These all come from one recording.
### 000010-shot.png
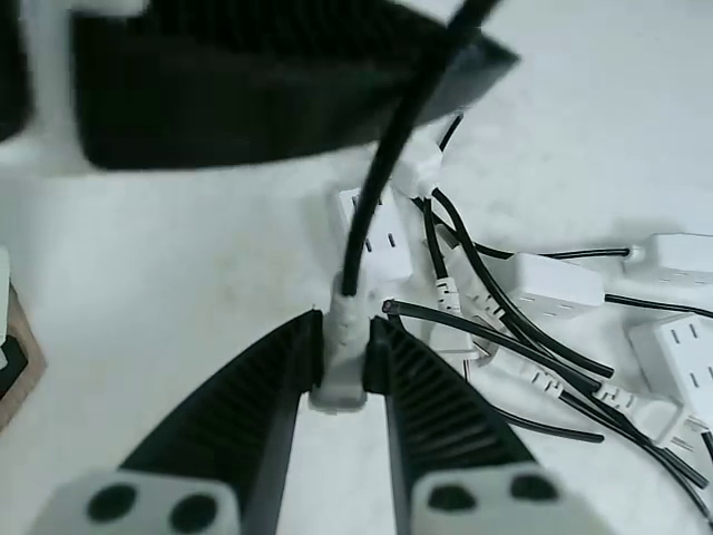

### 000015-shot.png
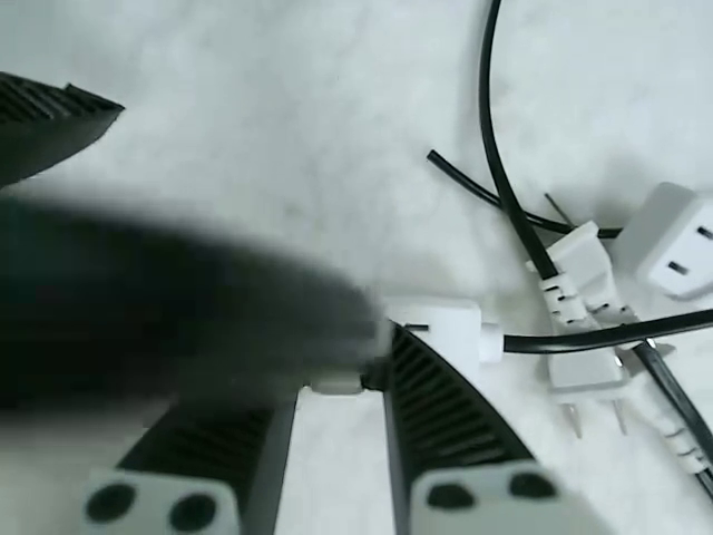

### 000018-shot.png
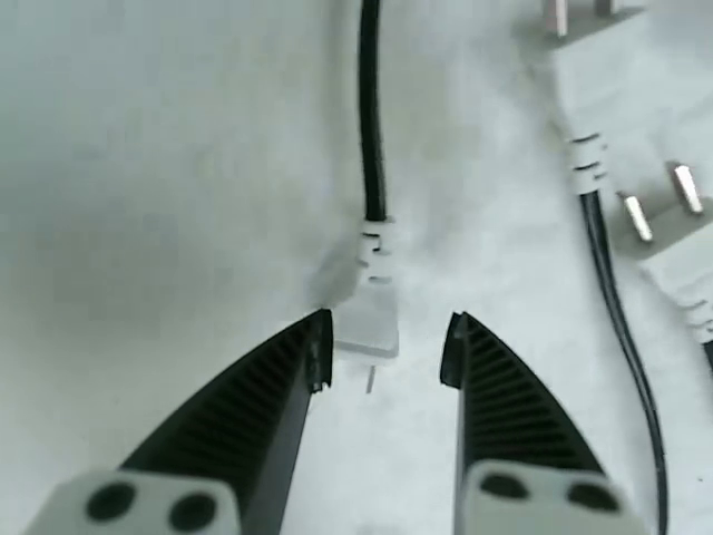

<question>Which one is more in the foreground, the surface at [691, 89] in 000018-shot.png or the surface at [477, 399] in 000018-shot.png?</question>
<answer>The surface at [477, 399] in 000018-shot.png.</answer>
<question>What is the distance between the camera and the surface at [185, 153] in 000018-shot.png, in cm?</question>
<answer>12.4 centimetres.</answer>
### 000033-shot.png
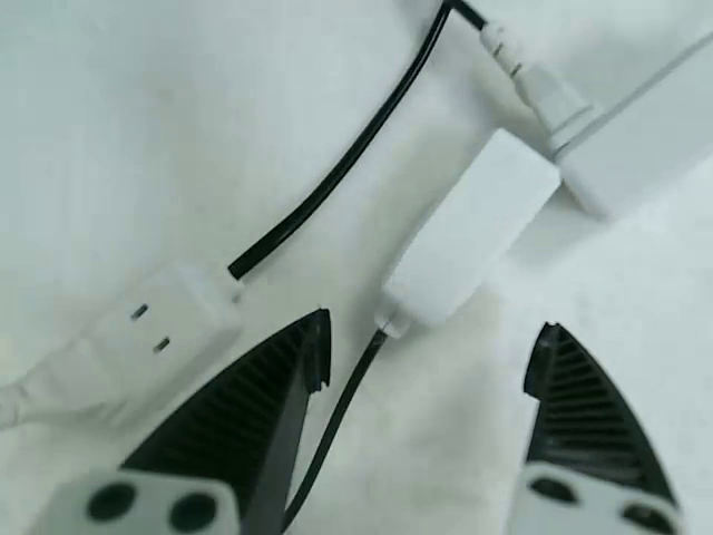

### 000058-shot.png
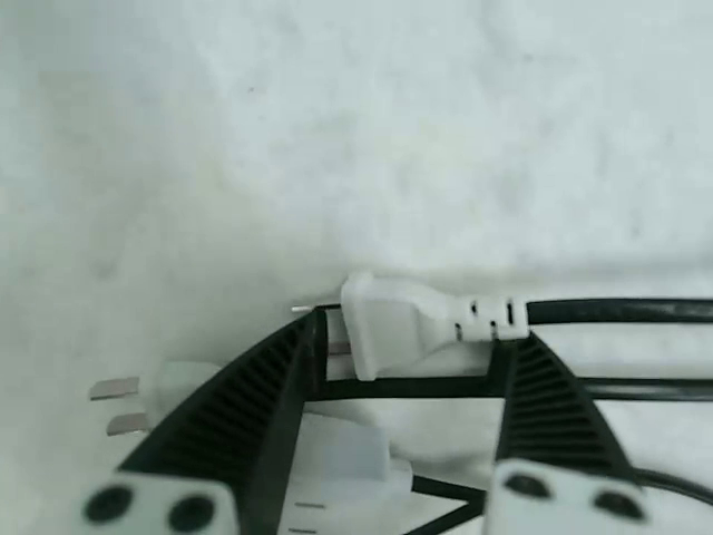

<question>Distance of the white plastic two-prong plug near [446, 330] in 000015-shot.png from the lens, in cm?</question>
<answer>13.9 centimetres.</answer>
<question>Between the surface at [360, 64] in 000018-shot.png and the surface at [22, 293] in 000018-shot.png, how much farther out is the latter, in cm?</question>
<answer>2.3 centimetres.</answer>
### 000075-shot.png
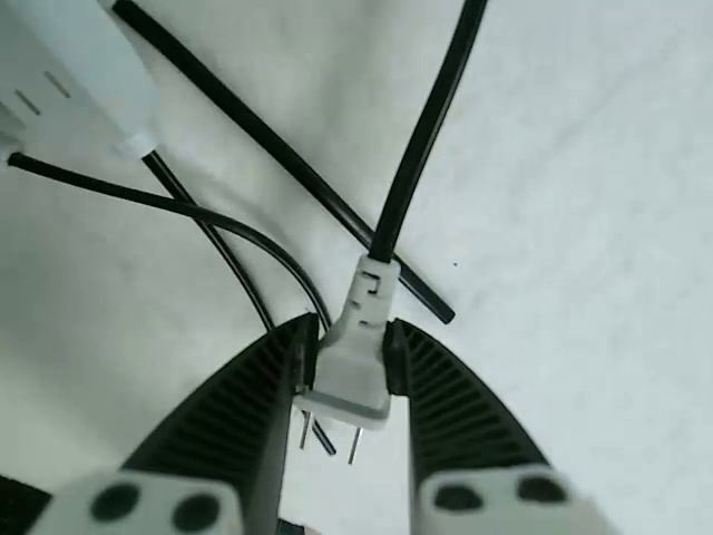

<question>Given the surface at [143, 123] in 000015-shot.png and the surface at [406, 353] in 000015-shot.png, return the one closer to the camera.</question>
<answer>The surface at [406, 353] in 000015-shot.png.</answer>
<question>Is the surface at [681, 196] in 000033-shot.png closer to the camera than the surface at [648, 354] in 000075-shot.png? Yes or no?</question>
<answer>Yes.</answer>
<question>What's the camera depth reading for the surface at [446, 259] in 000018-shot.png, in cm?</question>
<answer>13.5 centimetres.</answer>
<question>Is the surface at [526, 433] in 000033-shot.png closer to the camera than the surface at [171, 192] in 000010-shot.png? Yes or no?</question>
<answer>Yes.</answer>
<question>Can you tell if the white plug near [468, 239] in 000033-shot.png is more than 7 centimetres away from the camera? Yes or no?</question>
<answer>Yes.</answer>
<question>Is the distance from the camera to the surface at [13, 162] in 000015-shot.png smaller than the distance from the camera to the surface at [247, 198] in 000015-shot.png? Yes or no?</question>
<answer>Yes.</answer>
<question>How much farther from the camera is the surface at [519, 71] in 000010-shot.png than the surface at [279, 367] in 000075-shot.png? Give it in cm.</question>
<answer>20.5 centimetres.</answer>
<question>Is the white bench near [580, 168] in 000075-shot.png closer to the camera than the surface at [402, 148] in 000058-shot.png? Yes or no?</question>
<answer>No.</answer>
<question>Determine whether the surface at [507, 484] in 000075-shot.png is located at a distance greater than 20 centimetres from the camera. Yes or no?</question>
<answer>No.</answer>
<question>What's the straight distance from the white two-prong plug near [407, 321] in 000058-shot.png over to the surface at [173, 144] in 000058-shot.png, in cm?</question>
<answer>7.1 centimetres.</answer>
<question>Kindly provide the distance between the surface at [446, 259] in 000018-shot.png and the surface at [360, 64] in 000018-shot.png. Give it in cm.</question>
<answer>5.4 centimetres.</answer>
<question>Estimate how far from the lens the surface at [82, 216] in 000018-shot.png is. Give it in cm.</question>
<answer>13.0 centimetres.</answer>
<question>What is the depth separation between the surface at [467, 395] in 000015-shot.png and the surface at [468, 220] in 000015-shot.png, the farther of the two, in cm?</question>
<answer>4.4 centimetres.</answer>
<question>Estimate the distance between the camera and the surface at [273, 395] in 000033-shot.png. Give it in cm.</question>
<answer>10.1 centimetres.</answer>
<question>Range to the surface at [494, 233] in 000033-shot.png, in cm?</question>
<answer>12.4 centimetres.</answer>
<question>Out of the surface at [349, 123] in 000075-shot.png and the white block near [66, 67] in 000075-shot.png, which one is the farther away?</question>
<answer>The surface at [349, 123] in 000075-shot.png.</answer>
